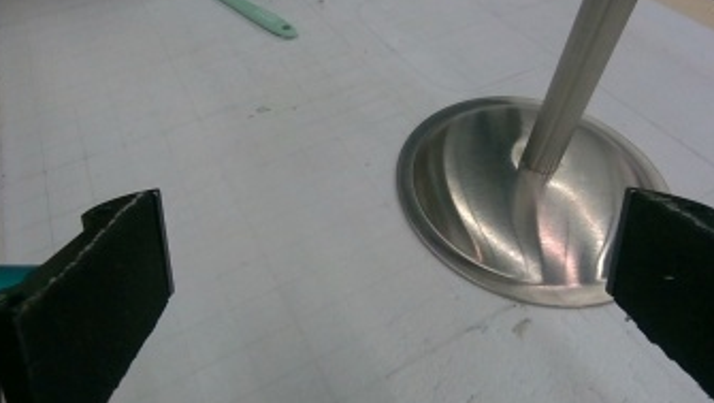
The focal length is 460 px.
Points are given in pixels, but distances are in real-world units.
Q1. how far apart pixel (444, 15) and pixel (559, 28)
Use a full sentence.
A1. In the real scene, pixel (444, 15) and pixel (559, 28) are separated by 8.9 cm, point to point.

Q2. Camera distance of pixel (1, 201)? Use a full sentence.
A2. As far as I can tell, pixel (1, 201) is 25.2 cm from the camera.

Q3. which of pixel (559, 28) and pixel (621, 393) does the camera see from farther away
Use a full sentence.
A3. Between pixel (559, 28) and pixel (621, 393), the greater distance from the camera belongs to pixel (559, 28).

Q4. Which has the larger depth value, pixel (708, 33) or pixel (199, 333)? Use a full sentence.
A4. Given pixel (708, 33) and pixel (199, 333), the farther one from the lens is pixel (708, 33).

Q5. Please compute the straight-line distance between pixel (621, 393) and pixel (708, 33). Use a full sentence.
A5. From pixel (621, 393) to pixel (708, 33) it is 31.3 cm.

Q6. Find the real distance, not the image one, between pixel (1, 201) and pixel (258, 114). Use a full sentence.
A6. Pixel (1, 201) and pixel (258, 114) are 15.5 cm apart.

